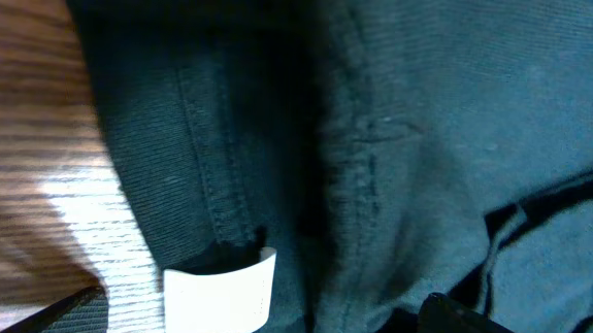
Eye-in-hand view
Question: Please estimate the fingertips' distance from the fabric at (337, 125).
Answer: Around 2.1 inches, I'd say.

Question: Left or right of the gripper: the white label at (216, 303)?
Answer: Left, that's it.

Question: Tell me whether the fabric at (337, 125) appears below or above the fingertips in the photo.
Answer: In the photo, the fabric at (337, 125) is above the fingertips.

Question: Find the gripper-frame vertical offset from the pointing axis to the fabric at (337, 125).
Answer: The gripper should go 1.9 inches up.

